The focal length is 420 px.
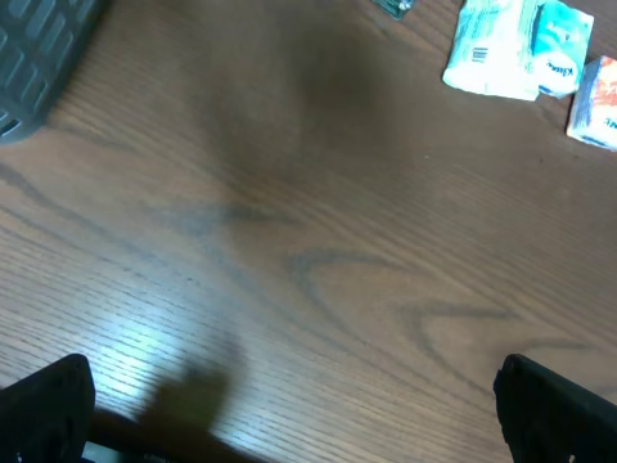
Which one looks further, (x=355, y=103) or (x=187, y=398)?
(x=355, y=103)

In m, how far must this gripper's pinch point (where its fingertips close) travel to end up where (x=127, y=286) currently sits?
0.26

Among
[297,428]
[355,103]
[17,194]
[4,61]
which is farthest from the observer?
[355,103]

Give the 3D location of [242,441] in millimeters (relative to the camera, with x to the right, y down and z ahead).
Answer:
(-53, 166, 326)

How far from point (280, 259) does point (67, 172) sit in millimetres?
177

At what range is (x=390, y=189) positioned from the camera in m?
0.36

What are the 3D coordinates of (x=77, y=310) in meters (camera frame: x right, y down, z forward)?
(-0.174, 0.059, 0.306)

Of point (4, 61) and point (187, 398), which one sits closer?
point (4, 61)

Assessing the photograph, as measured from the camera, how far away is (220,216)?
33.2 cm

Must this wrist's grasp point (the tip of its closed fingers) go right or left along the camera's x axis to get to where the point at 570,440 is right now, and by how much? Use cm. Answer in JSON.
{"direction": "right", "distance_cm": 5.0}

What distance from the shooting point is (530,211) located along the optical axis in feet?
1.29

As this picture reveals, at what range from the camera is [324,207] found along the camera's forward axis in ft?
1.15

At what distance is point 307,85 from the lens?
13.91 inches

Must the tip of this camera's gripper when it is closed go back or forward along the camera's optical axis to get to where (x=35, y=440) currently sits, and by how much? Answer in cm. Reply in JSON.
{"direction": "back", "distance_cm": 2.0}

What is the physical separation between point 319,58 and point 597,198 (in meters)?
0.30

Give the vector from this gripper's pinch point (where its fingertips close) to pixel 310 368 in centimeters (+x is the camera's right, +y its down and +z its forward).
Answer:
(0.6, 7.8, 24.6)

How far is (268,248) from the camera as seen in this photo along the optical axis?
33.9 cm

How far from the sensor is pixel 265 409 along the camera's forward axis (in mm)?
332

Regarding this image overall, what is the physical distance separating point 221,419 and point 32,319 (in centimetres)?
16.1

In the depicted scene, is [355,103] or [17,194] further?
[355,103]

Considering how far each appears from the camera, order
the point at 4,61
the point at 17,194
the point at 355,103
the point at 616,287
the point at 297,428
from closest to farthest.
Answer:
the point at 4,61 → the point at 17,194 → the point at 297,428 → the point at 355,103 → the point at 616,287

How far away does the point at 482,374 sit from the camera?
37.4 cm

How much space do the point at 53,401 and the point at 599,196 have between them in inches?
18.57

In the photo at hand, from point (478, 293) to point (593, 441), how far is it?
1.075 feet

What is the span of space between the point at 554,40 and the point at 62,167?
1.395ft

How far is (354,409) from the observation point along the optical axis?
1.140ft

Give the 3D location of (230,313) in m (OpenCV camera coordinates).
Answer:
(-0.062, 0.065, 0.330)
